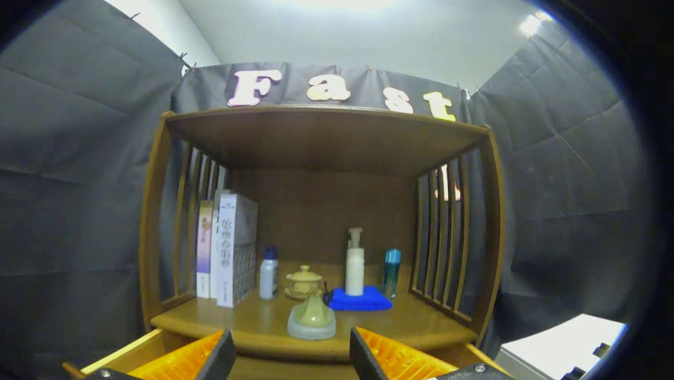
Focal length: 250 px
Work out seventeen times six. One hundred and two
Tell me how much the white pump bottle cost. The photo can't show what the pump bottle cost, so I can't tell.
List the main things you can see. Wooden shelf, books, bottles, lidded cup, folded cloth, cutout letters, orange gripper fingers
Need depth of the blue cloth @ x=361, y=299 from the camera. 46.3 cm
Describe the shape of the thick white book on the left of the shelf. It is a tall, upright rectangular block.
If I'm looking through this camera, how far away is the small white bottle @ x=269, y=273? 47.3 cm
